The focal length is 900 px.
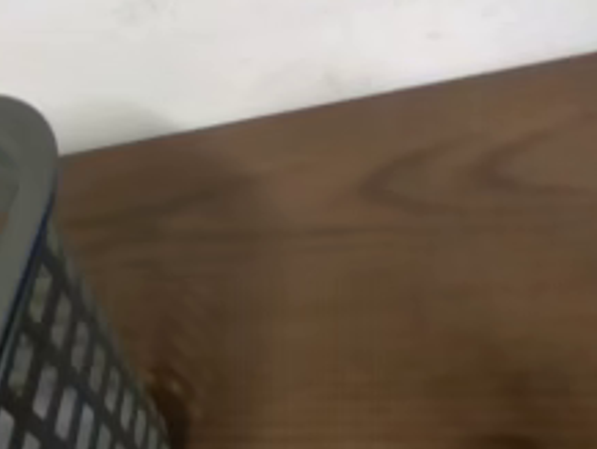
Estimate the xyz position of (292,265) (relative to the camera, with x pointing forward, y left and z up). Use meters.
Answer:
(0.666, 0.006, -0.031)

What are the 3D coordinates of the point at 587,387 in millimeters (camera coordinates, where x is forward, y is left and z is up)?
(549, -172, -98)

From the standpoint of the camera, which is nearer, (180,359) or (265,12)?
(180,359)

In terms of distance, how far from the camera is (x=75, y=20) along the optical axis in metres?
0.707

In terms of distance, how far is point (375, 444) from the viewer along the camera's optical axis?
1.845ft

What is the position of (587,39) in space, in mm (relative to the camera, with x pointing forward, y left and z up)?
(704, -218, 140)

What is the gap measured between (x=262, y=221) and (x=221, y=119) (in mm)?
130

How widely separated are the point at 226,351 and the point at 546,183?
25.5 cm

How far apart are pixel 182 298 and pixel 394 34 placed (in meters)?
0.262

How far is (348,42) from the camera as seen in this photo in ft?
2.347

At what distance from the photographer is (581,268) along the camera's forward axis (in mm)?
599

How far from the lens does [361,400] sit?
58.2 centimetres

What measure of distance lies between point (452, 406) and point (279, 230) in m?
0.201

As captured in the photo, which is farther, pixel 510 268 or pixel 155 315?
pixel 155 315

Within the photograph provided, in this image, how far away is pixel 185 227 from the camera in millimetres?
721

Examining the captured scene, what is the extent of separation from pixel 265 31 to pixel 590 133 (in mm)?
255

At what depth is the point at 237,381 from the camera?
2.028 feet

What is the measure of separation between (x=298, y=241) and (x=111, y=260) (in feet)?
0.520

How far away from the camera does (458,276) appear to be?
2.036ft

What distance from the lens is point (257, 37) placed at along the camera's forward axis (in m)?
0.714
